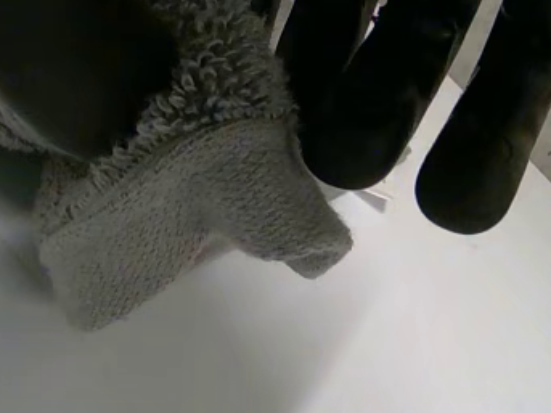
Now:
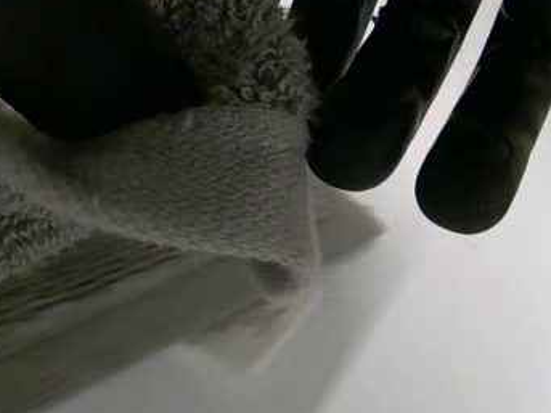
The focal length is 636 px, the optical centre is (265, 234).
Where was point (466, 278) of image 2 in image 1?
[412, 334]
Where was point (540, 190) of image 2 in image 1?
[468, 258]
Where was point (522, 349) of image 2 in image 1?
[464, 401]
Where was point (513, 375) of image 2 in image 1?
out of view
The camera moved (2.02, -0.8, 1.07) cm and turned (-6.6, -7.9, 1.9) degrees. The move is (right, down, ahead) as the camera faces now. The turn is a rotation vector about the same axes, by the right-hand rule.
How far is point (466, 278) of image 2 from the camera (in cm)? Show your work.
In image 1: (412, 334)
Lens distortion: small
With the camera's turn undone = (412, 334) rotated by (6.6, 7.9, -1.9) degrees = (508, 256)
Disparity in x = 508 - 466 = 42 px
Pixels from centre = 508 - 265 = 243 px
Depth = (focal length * move right - pixels from centre * move ahead) / disparity = (636 * 2.02 - 243 * 1.07) / 42 = (1284.72 - 260.01) / 42 = 1024.71 / 42 = 24.4 cm
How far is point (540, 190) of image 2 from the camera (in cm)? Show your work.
In image 1: (468, 258)
Lens distortion: small
With the camera's turn undone = (468, 258) rotated by (6.6, 7.9, -1.9) degrees = (570, 175)
Disparity in x = 570 - 540 = 30 px
Pixels from centre = 570 - 265 = 305 px
Depth = (focal length * move right - pixels from centre * move ahead) / disparity = (636 * 2.02 - 305 * 1.07) / 30 = (1284.72 - 326.35) / 30 = 958.37 / 30 = 31.9 cm
